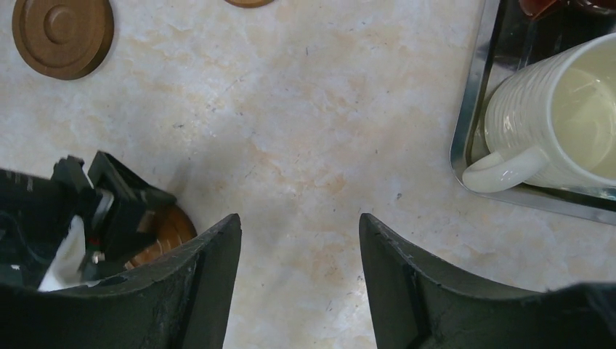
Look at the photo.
Q1. How far should I advance the hand so its fingertips are level with the white mug seen at (550, 114) (inches)? Answer in JSON.
A1. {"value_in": 2.6}

Q2. After going 3.1in forward, am I still short of the silver tray seen at (519, 41)? Answer in JSON.
A2. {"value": true}

Q3. The silver tray seen at (519, 41), left of the hand or right of it? Answer in JSON.
A3. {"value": "right"}

